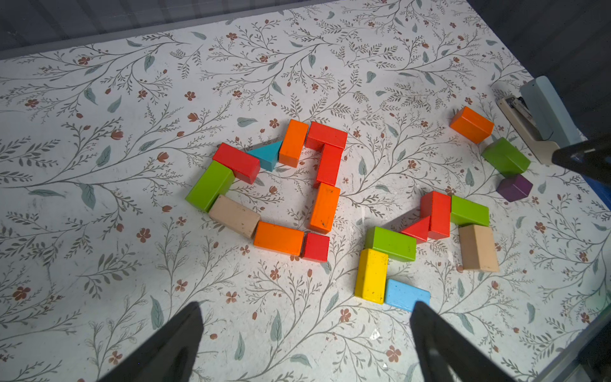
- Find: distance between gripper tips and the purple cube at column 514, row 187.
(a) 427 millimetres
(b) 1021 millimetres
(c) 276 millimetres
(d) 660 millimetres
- (a)
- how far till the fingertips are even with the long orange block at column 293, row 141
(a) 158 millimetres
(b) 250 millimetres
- (b)
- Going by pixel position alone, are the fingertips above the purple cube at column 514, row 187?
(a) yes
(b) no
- (b)
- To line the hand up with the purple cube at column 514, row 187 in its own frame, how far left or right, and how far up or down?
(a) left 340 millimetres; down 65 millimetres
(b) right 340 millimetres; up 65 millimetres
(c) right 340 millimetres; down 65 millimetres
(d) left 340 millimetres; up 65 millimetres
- (c)
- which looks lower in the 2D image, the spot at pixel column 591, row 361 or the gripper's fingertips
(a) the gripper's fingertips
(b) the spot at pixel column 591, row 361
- (b)
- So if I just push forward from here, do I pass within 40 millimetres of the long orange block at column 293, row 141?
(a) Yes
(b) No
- (a)
